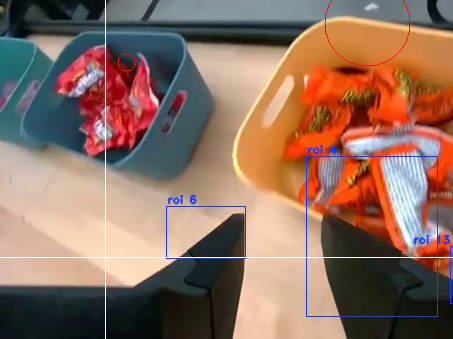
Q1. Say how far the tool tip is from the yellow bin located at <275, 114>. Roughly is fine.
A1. 0.15 meters

